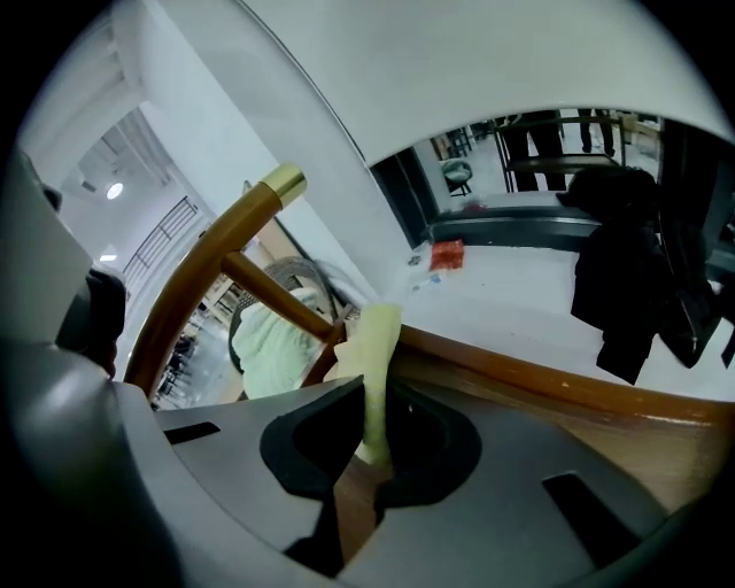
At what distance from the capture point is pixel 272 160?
312 millimetres

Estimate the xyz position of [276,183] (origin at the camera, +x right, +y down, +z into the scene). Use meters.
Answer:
(-0.072, -0.080, 0.104)

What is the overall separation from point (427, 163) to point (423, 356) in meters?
0.84

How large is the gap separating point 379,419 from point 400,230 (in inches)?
23.96

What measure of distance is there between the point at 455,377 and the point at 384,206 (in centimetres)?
55.7

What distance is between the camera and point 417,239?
0.65 metres

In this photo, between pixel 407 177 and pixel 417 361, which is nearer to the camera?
pixel 417 361

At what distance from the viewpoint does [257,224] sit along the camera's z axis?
10.5 cm

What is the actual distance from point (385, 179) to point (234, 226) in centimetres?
54.1

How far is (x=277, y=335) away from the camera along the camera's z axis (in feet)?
1.56

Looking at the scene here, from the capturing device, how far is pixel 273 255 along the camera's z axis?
3.794ft

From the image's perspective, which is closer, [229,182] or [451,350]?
[451,350]

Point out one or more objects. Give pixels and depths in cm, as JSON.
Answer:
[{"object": "cloth", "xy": [376, 345], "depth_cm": 10.3}]

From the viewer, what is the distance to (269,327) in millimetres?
521

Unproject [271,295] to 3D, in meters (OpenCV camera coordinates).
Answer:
(-0.078, 0.002, 0.121)

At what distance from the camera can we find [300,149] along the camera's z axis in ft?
1.09

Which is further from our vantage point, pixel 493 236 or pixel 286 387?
pixel 493 236

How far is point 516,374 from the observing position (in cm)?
6.1
